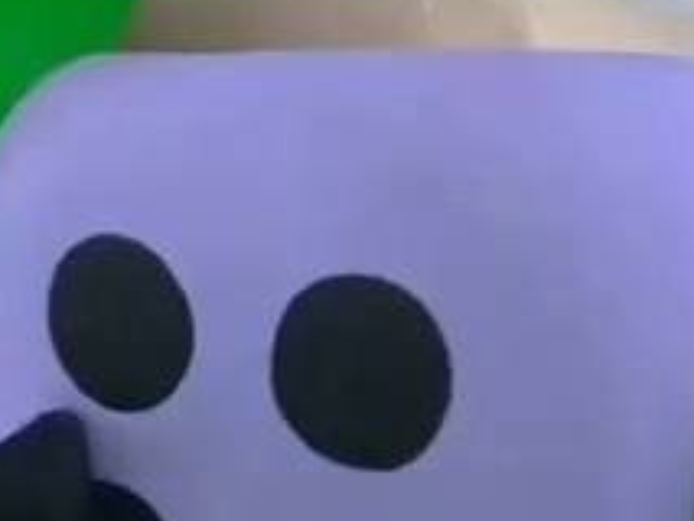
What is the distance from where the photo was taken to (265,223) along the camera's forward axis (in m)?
0.093

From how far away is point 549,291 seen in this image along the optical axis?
0.086 metres

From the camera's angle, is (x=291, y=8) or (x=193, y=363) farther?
(x=291, y=8)

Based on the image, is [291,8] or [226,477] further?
[291,8]

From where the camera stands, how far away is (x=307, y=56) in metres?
0.097

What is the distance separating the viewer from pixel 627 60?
9.1cm

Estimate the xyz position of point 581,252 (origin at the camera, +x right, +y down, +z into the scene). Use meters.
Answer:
(0.018, -0.001, 0.085)

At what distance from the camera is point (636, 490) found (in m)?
0.086

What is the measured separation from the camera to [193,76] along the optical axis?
0.100 metres

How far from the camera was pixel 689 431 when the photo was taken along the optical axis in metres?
0.087

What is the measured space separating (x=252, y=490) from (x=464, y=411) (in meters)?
0.021

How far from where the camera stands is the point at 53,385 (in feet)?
0.338

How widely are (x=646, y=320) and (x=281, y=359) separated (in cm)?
3.1

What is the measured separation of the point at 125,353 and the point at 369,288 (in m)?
0.026

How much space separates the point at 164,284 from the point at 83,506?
0.023 m

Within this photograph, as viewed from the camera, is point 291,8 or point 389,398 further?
point 291,8

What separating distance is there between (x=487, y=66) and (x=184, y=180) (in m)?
0.029

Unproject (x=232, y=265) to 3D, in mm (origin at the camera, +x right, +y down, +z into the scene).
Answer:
(-10, 0, 95)

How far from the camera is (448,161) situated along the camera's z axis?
8.8 cm

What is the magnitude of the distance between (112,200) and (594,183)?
4.4cm

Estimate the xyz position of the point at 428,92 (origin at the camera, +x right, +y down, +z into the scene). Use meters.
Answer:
(0.007, -0.014, 0.090)
